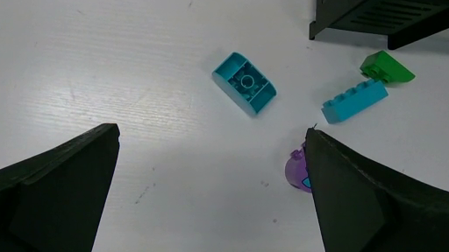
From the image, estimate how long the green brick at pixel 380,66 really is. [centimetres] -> Somewhere around 4.5 cm.
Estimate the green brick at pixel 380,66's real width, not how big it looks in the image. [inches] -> Around 1.0 in, I'd say.
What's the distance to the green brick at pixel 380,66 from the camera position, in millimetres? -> Roughly 373 mm from the viewpoint.
